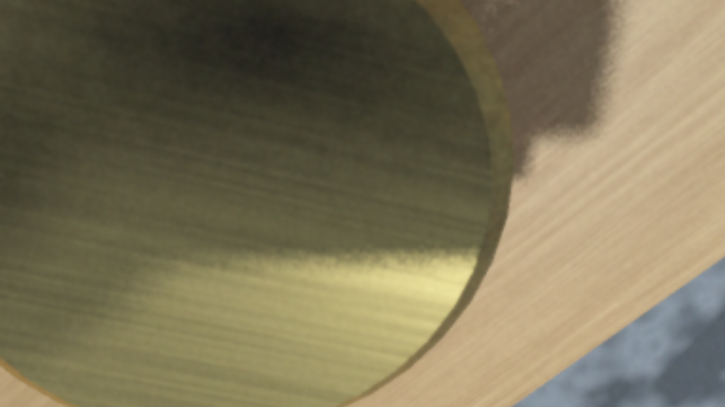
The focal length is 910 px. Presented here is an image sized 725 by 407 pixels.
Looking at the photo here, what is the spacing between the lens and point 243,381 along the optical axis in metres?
0.133

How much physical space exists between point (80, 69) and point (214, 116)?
0.017m

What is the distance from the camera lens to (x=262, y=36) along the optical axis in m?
0.111

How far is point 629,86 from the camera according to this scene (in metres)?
0.158

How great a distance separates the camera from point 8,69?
10.8 centimetres

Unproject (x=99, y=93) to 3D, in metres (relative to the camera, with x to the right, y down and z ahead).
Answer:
(-0.033, -0.014, 0.111)

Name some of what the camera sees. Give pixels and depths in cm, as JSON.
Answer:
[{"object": "can", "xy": [201, 154], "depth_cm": 11.7}]

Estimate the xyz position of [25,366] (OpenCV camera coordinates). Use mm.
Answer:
(-49, 24, 128)

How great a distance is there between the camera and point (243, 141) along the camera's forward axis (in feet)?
0.382

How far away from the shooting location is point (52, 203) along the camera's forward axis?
117 mm

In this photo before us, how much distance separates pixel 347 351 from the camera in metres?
0.133

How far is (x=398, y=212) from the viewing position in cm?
12.4
